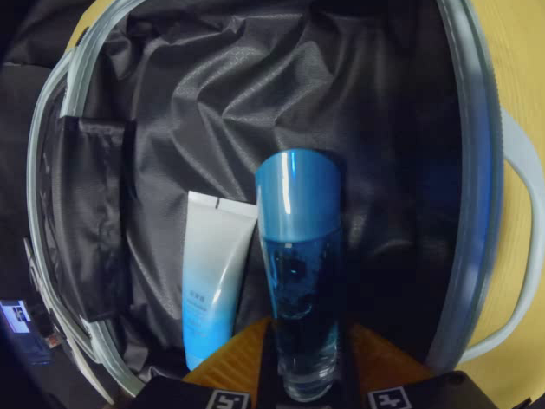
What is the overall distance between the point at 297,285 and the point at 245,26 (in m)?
0.155

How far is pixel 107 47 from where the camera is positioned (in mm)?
149

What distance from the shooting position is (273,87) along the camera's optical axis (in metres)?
0.128

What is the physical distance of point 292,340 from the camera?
11.6 cm

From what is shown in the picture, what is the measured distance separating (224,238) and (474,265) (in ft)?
0.363

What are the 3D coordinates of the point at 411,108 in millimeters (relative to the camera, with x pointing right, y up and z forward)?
(59, 49, 108)

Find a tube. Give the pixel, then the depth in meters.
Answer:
(214, 275), 0.142 meters

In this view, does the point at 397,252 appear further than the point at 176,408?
Yes

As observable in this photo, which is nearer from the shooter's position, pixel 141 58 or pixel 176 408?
pixel 176 408

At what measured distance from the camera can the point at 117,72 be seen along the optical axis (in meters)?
0.158

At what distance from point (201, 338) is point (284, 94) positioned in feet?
0.504

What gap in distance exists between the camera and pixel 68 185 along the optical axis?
0.132 m

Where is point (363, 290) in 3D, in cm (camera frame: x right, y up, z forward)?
(4.2, -4.6, 12.3)

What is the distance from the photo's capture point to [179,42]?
147 millimetres

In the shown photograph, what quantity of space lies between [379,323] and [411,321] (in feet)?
0.053

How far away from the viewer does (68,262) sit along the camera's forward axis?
136 millimetres

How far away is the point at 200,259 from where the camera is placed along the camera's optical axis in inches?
5.72

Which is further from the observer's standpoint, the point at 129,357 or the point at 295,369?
the point at 129,357
